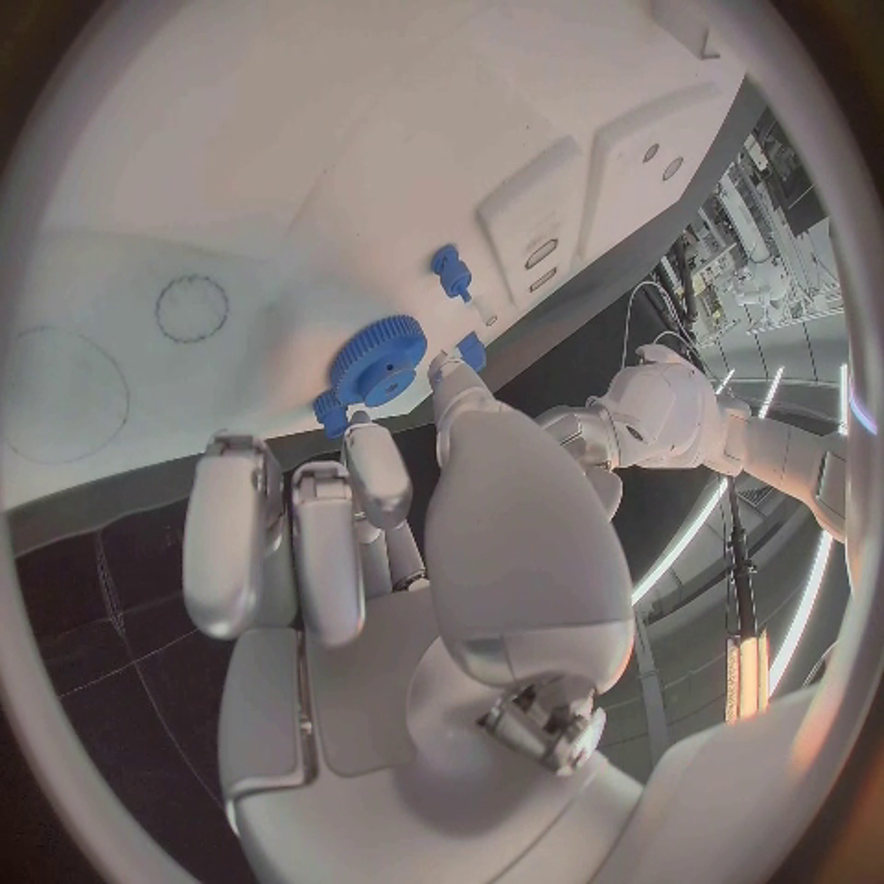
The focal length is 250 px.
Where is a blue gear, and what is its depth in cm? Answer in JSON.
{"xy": [376, 363], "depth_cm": 13.0}
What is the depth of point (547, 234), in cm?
11.4
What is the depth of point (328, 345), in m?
0.11
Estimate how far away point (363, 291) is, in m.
0.10
